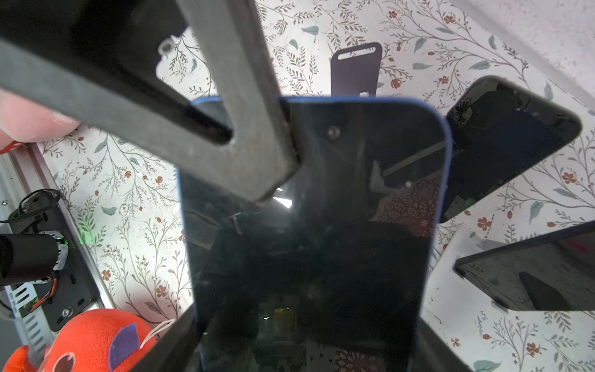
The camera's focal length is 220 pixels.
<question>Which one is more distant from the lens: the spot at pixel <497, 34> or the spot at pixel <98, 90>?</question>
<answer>the spot at pixel <497, 34></answer>
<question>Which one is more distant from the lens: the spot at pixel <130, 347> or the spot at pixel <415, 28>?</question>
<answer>the spot at pixel <415, 28></answer>
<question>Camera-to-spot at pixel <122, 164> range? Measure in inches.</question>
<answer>about 14.5 inches</answer>
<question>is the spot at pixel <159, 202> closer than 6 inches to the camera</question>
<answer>no</answer>
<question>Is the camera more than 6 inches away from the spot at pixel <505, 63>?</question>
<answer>yes</answer>
